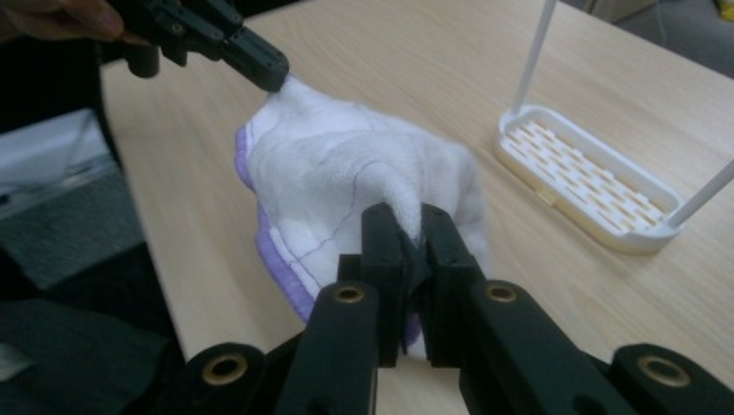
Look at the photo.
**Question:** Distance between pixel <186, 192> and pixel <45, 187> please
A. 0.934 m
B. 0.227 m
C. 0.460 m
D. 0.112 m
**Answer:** A

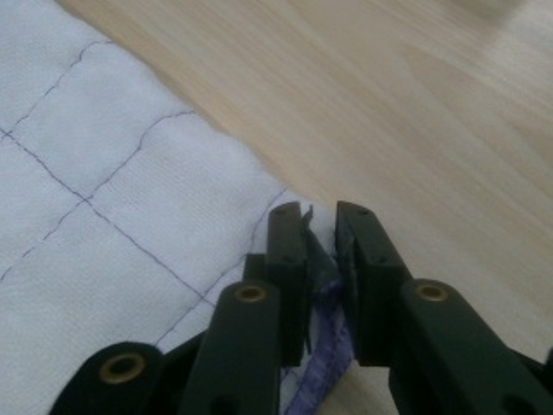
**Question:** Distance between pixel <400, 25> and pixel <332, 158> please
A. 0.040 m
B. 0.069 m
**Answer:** B

